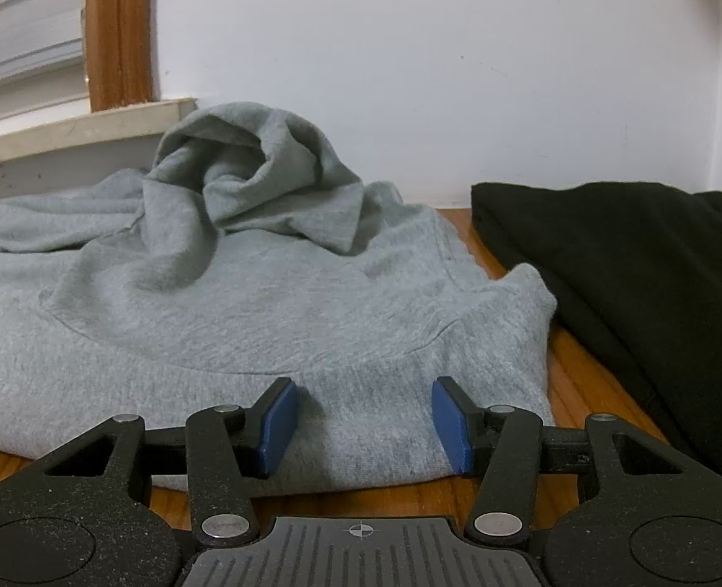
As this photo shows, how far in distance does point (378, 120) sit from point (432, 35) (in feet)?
0.324

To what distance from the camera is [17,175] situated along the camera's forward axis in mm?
399

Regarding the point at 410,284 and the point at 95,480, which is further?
the point at 410,284

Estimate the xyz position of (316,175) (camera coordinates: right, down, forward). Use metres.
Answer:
(-0.032, -0.085, 0.326)

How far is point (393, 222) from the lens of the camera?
1.100 ft

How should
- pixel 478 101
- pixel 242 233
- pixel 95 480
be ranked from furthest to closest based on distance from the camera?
pixel 478 101, pixel 242 233, pixel 95 480

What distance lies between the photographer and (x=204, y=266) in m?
0.235

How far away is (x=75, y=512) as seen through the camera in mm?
53

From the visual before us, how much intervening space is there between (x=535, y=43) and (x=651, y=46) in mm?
144

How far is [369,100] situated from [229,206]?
184 millimetres

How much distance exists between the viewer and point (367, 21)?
1.217 feet

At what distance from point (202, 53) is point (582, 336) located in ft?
1.287

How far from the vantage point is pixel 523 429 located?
0.283ft

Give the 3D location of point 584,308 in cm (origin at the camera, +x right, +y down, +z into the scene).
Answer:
(11.7, 0.8, 22.2)

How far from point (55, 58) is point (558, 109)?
1.840 ft

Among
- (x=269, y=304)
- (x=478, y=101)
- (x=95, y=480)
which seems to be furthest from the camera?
(x=478, y=101)

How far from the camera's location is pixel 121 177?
0.369m

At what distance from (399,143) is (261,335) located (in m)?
0.302

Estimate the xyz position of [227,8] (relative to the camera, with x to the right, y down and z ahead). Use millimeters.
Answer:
(-124, -263, 357)

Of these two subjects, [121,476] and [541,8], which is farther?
[541,8]

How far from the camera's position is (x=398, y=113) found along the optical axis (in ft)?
1.345

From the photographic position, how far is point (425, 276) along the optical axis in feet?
0.742

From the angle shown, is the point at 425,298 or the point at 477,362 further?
the point at 425,298
